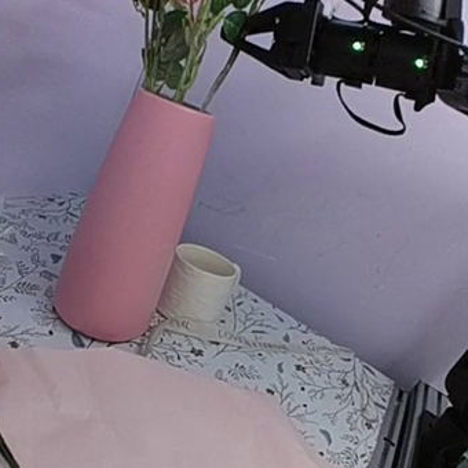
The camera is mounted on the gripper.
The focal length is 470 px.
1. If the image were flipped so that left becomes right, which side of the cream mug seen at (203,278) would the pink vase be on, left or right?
right
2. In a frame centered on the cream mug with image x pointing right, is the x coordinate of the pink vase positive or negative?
negative
